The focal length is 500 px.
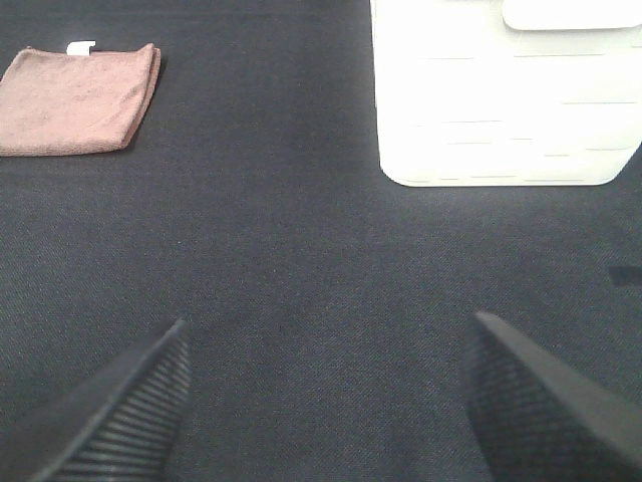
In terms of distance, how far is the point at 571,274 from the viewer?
41.2 centimetres

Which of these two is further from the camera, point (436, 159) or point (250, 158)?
point (250, 158)

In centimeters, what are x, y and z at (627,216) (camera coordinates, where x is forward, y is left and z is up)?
(44.7, -27.0, 0.6)

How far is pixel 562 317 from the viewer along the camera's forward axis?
1.274 feet

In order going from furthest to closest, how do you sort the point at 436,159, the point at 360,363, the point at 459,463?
1. the point at 436,159
2. the point at 360,363
3. the point at 459,463

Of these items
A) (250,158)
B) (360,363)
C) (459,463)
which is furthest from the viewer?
(250,158)

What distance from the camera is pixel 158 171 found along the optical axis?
495mm

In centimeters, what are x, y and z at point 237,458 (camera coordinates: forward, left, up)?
(33.2, 5.5, -15.4)

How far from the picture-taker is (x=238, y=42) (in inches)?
24.69

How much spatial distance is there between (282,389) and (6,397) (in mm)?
196

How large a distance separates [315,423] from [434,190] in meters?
0.237

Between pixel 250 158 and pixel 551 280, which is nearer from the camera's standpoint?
pixel 551 280

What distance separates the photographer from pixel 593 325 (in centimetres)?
38.3

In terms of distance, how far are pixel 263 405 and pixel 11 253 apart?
26.2cm

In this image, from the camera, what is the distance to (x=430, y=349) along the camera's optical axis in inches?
14.76

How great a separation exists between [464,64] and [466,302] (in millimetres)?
180

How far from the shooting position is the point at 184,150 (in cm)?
51.2

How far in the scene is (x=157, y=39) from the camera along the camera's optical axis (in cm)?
63.4

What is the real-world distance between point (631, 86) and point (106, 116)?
478 mm

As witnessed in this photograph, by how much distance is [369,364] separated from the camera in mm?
369

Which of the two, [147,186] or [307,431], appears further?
[147,186]

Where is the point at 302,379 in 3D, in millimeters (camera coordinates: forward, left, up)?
(363, 14, -112)

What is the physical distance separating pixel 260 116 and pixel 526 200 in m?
0.281
